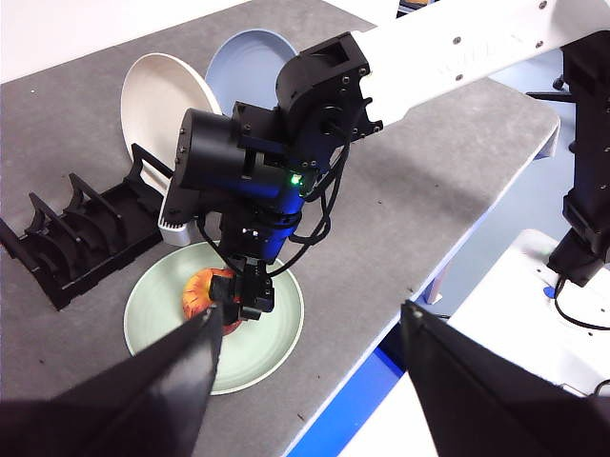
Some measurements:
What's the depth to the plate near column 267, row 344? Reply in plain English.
Along the camera's viewing axis, the plate near column 267, row 344 is 0.499 m out.

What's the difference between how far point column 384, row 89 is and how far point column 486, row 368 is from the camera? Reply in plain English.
The extra depth of point column 384, row 89 over point column 486, row 368 is 0.224 m.

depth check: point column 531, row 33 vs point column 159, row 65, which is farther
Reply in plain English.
Of the pair point column 531, row 33 and point column 159, row 65, the one farther out is point column 159, row 65.

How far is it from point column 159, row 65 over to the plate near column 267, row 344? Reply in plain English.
The 3D distance between point column 159, row 65 and the plate near column 267, row 344 comes to 0.372 m.

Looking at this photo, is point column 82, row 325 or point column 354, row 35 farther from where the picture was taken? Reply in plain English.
In this photo, of point column 82, row 325 and point column 354, row 35, the more distant one is point column 82, row 325.

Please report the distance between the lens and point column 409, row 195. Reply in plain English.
Point column 409, row 195 lies at roughly 0.698 m from the camera.

